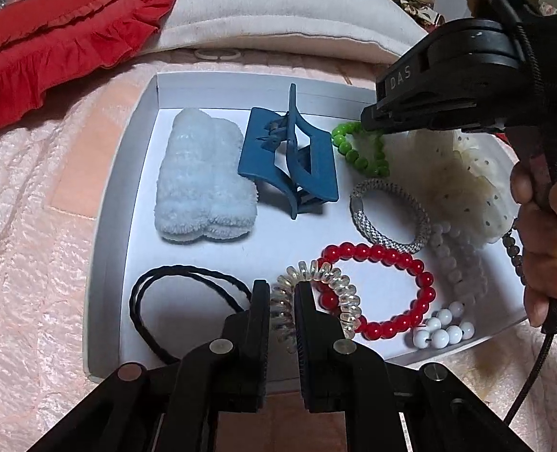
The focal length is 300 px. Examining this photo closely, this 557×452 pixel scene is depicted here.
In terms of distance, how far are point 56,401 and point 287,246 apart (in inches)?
5.68

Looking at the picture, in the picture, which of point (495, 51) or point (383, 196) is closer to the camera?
point (495, 51)

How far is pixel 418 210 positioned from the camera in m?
0.191

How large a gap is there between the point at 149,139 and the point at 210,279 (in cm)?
11.6

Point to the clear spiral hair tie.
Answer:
(345,291)

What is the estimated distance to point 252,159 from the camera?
14.9 centimetres

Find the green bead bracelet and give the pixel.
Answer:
(359, 151)

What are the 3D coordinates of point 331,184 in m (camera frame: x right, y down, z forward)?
(0.029, -0.023, 0.161)

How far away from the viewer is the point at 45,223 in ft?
0.439

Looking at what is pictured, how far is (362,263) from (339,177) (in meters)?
0.067

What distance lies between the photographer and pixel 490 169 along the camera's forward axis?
0.674ft

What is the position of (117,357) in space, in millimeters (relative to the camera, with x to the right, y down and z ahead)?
(-70, 58, 107)

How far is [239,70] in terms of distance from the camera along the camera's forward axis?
0.282 metres

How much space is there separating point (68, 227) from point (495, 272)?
0.948 feet

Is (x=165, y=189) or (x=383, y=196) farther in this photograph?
(x=383, y=196)

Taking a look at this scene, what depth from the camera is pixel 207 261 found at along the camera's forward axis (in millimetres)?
146

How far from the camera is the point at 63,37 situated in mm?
160

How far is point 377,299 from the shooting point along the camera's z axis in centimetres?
14.9
